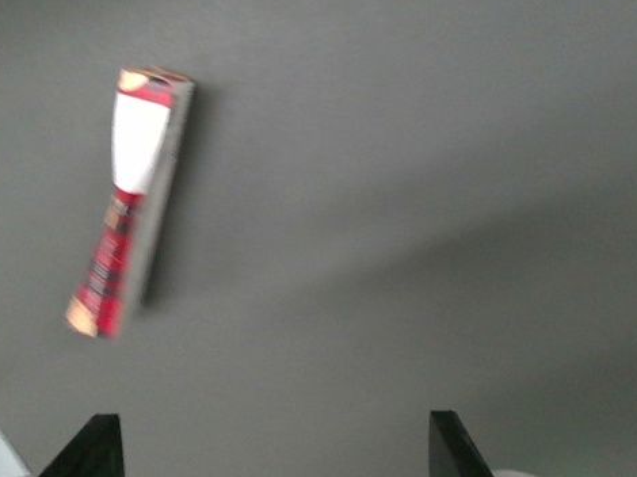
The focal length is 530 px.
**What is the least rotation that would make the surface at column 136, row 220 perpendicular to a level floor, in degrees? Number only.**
19

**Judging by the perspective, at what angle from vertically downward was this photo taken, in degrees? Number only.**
16

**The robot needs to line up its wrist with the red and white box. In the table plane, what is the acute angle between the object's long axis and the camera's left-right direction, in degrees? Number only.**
69

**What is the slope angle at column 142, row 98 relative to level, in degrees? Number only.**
1

